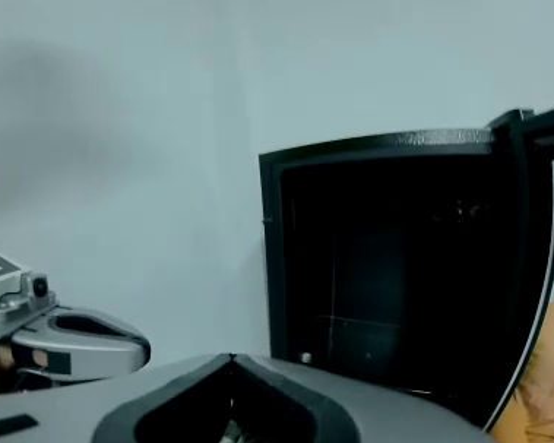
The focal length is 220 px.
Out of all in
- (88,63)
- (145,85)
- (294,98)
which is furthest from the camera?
(294,98)

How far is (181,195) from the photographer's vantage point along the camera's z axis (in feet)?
2.032

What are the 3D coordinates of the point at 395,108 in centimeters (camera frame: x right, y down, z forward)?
(32.2, -30.3, 55.3)

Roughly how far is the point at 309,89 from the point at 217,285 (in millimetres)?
708

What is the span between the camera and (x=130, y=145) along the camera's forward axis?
18.69 inches

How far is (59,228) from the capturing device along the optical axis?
0.317 meters

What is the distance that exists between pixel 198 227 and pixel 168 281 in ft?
0.646

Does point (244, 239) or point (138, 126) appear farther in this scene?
point (244, 239)

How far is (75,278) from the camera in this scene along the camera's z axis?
33.8cm

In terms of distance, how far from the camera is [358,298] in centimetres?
60.8

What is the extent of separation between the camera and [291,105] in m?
0.673

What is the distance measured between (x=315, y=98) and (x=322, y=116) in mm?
60

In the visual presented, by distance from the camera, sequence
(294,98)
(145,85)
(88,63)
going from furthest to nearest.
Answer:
(294,98)
(145,85)
(88,63)

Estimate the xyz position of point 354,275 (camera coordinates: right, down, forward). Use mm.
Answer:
(221, 148, 609)

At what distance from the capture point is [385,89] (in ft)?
1.819

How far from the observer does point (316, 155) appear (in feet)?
1.066

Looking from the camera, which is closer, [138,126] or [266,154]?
[266,154]

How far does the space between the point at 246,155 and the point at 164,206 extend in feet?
1.014

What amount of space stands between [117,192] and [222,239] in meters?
0.400

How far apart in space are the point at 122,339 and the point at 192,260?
53.7cm

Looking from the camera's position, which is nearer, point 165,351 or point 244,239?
point 165,351

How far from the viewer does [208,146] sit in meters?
0.722

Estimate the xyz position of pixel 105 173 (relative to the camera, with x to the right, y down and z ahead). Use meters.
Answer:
(-0.388, -0.124, 0.417)
